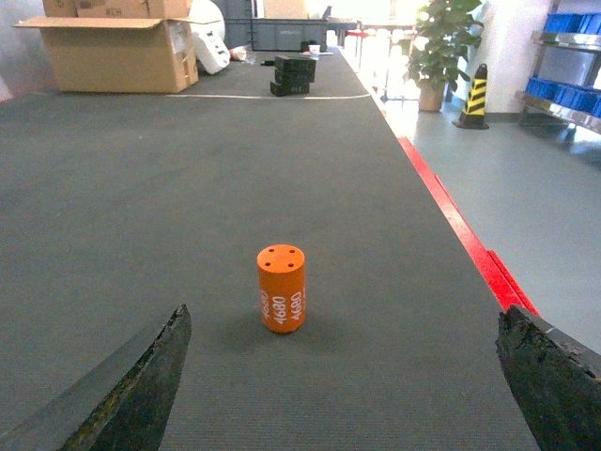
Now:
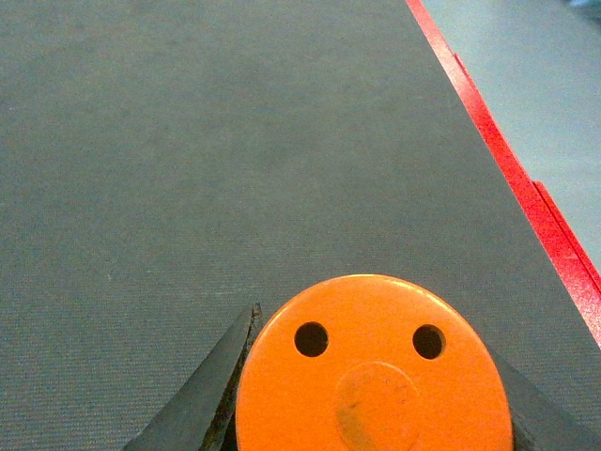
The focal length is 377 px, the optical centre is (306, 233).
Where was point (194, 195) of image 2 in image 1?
[242, 253]
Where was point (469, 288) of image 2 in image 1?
[429, 308]
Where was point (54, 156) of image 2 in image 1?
[153, 231]
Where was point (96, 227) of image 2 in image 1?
[177, 268]
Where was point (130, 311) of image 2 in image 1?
[196, 311]
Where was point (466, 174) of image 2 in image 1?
[435, 245]
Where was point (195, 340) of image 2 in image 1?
[237, 327]
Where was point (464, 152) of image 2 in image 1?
[435, 232]
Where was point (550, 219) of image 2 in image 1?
[497, 272]
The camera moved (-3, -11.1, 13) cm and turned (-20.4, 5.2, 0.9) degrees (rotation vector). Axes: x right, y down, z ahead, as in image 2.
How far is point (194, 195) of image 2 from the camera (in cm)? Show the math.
Match in image 1: (242, 253)
Lens distortion: small
With the camera's turn undone = (242, 253) rotated by (20.4, -5.2, -0.9) degrees = (201, 115)
Disparity in y = 115 − 195 = -80 px
Pixels from centre = 115 − 233 = -118 px
Depth = (focal length × move down − pixels from centre × move ahead) ÷ disparity = (377 × (-11.1) − (-118) × 13) ÷ (-80) = (-4184.7 − (-1534)) ÷ (-80) = -2650.7 ÷ (-80) = 33.1 cm
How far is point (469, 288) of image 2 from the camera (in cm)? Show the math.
Match in image 1: (429, 308)
Lens distortion: small
With the camera's turn undone = (429, 308) rotated by (20.4, -5.2, -0.9) degrees = (391, 170)
Disparity in y = 170 − 288 = -118 px
Pixels from centre = 170 − 233 = -63 px
Depth = (focal length × move down − pixels from centre × move ahead) ÷ disparity = (377 × (-11.1) − (-63) × 13) ÷ (-118) = (-4184.7 − (-819)) ÷ (-118) = -3365.7 ÷ (-118) = 28.5 cm
